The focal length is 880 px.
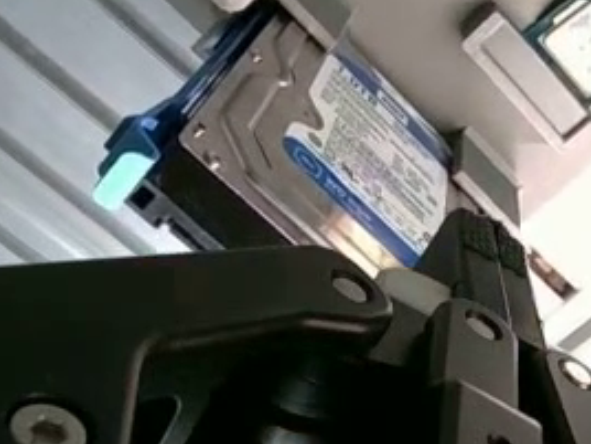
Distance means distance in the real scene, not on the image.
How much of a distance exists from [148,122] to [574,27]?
0.573 feet

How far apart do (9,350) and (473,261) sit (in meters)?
0.085

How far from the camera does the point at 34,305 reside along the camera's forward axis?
0.089 meters

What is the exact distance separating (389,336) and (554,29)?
22.8 centimetres

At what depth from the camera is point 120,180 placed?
0.195 meters

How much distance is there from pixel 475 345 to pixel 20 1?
0.963ft

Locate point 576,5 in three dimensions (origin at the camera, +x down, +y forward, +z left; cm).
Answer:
(-7.6, 30.6, -9.9)

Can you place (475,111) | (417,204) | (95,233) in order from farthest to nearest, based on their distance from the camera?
(95,233) → (475,111) → (417,204)

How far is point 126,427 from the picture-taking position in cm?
7.9

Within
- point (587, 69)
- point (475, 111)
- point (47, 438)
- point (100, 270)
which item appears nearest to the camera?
point (47, 438)

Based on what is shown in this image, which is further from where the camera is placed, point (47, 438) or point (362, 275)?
point (362, 275)

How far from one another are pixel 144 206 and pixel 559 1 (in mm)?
183

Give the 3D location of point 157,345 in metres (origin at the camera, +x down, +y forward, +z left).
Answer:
(0.013, 0.091, 0.014)

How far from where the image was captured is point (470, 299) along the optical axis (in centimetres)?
13.6

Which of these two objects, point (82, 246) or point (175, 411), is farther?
point (82, 246)

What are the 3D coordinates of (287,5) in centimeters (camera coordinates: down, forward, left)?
(-6.9, 29.6, 0.2)

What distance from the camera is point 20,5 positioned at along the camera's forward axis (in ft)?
1.183

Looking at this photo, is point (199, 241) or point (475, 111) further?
point (475, 111)

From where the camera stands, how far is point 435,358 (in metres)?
0.109

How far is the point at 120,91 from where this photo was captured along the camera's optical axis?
0.369m

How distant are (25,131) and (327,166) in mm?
185

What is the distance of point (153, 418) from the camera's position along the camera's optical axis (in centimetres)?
9.8

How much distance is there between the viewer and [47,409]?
0.254ft
